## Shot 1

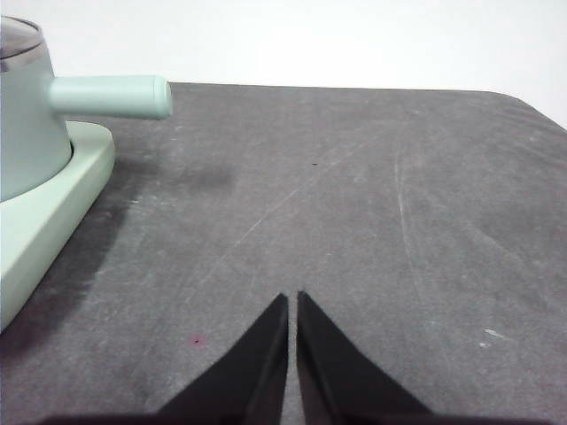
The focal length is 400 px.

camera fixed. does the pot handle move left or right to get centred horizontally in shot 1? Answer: Right
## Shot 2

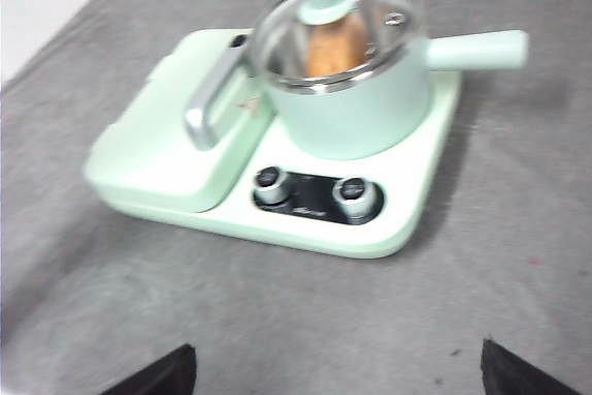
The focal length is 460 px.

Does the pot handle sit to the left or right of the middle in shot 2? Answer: Right
